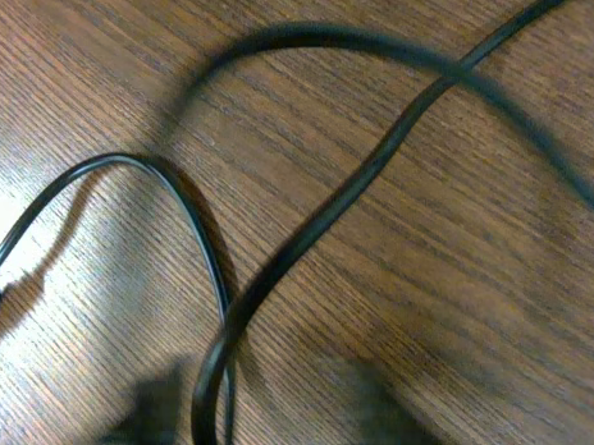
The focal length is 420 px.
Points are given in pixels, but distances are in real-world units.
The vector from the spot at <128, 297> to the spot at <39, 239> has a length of 1.4 inches.
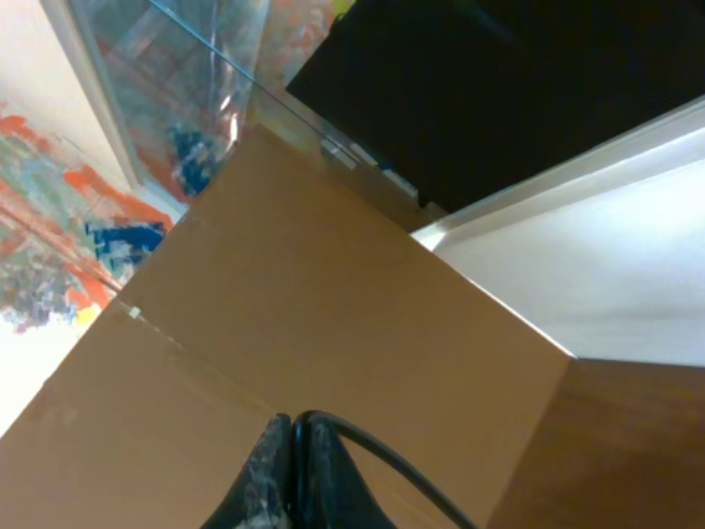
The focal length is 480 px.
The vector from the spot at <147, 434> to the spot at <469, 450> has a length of 21.7 inches.
